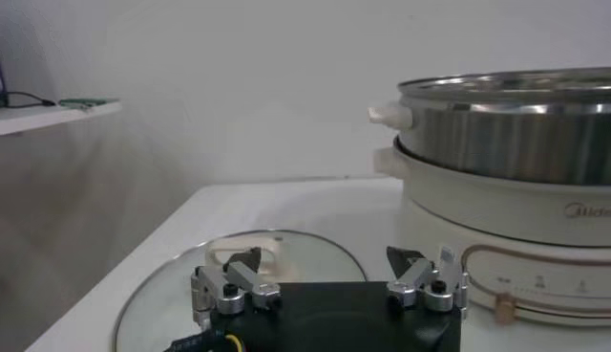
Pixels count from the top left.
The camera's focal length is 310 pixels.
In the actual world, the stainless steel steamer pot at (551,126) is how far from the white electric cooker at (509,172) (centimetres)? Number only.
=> 4.5
